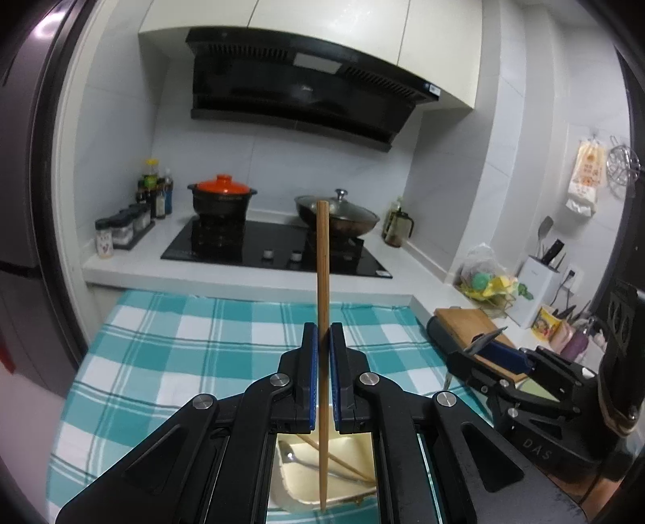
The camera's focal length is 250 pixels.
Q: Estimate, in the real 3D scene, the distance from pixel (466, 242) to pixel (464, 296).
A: Approximately 0.204 m
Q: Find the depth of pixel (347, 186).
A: Approximately 1.111 m
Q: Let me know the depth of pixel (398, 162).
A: Approximately 1.110 m
